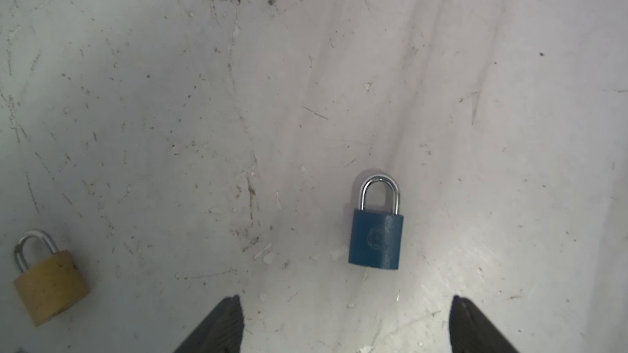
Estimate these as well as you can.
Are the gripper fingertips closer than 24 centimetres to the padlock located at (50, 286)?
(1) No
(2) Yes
2
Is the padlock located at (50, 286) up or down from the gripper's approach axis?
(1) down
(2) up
1
